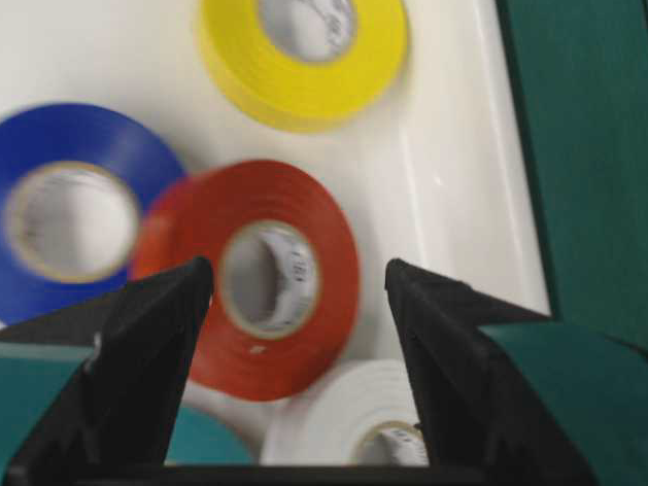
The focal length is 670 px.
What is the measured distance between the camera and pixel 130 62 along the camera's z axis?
0.236 meters

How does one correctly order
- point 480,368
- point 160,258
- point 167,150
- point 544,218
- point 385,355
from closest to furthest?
point 480,368 < point 160,258 < point 167,150 < point 385,355 < point 544,218

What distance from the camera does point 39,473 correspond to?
0.256 ft

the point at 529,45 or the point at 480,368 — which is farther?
the point at 529,45

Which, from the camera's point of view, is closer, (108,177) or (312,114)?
(108,177)

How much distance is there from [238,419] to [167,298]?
115mm

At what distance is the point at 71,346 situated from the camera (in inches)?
3.68

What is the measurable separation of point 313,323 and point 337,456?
1.76 inches

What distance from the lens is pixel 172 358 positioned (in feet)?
0.434

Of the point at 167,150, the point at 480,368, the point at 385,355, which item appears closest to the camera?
the point at 480,368

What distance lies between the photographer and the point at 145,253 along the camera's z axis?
0.652ft

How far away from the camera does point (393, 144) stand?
261 millimetres

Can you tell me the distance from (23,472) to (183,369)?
0.062m

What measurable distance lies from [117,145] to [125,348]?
4.84 inches

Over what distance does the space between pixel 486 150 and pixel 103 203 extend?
5.32 inches

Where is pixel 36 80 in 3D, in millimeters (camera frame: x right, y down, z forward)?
(-97, -55, 226)

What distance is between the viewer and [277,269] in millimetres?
235

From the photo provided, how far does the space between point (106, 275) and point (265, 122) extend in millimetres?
80

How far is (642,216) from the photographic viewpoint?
294 mm

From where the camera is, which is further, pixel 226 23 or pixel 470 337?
pixel 226 23

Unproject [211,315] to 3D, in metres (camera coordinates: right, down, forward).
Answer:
(-0.033, 0.021, 0.195)

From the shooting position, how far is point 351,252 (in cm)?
22.7

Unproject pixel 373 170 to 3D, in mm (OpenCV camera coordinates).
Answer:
(19, -28, 257)
